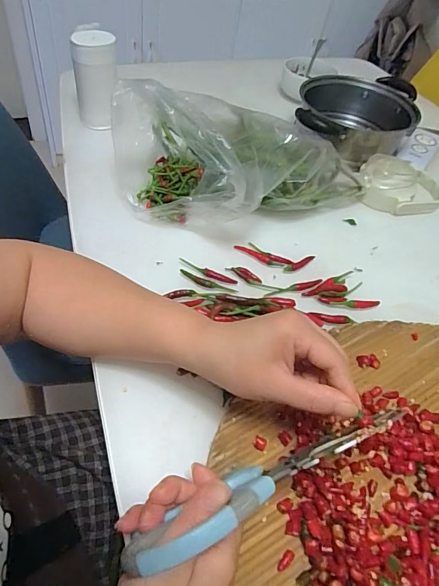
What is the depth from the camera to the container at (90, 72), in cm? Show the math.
Edge pixels: (93, 28), (97, 130)
Actual span across the line of sight ≈ 16.6 cm
Span in pixels = √((97 − 93)² + (130 − 28)²) = 102 px
Focal length ≈ 400 px
Depth = focal length × actual span / span in pixels = 400 × 16.6 / 102 = 65.1 cm
